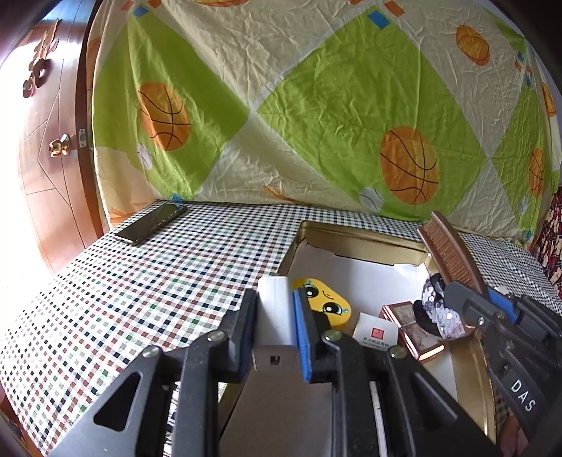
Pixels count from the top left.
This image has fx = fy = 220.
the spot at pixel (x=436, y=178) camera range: 13.6 inches.
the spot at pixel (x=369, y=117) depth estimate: 12.4 inches.
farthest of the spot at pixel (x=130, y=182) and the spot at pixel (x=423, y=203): The spot at pixel (x=130, y=182).
